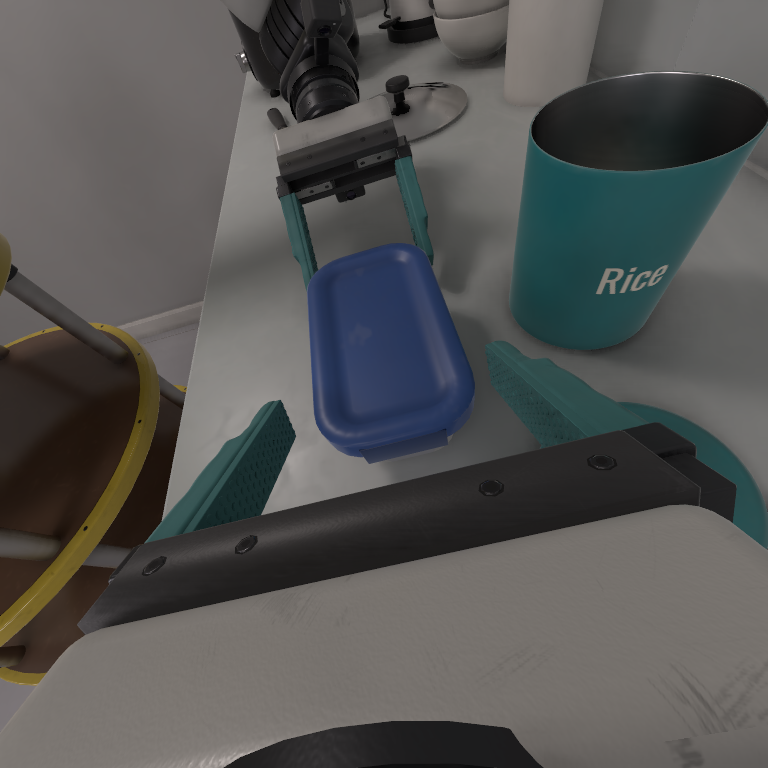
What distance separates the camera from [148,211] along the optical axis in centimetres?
124.7

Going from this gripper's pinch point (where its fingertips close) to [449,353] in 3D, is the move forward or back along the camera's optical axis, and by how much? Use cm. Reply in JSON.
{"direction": "forward", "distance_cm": 2.3}

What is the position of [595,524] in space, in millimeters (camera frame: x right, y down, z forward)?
(32, 21, 53)

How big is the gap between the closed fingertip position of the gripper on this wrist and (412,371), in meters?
0.03

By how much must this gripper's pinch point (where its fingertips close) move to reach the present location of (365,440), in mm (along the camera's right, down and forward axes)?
(-11, 27, 4)

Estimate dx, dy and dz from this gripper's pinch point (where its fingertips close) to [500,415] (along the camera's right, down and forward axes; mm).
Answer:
(84, 19, 67)

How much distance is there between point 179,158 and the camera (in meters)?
1.13

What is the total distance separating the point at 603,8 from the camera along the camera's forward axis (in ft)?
1.49

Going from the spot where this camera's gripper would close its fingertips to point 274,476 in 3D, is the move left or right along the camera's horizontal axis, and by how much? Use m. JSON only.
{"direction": "left", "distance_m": 0.050}

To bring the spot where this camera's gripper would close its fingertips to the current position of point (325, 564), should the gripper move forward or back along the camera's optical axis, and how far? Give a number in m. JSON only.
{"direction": "back", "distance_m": 0.126}

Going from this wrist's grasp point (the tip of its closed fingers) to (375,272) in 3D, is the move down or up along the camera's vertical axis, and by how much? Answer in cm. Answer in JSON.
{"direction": "up", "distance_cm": 9.1}

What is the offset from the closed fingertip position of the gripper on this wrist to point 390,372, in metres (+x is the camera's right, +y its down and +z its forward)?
(0.003, -0.012, 0.029)

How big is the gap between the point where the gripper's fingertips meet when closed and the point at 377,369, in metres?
0.04

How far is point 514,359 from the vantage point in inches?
5.76

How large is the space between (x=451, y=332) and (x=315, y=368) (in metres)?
0.09

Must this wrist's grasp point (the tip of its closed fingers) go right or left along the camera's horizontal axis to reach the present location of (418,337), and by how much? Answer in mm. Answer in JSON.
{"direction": "right", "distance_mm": 21}

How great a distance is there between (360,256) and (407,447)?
0.16 m

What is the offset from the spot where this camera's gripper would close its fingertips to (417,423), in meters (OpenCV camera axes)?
(0.017, 0.017, 0.003)

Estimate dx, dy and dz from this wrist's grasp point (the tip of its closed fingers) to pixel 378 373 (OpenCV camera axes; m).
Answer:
(-0.005, -0.011, 0.031)

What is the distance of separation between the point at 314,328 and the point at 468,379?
115 mm
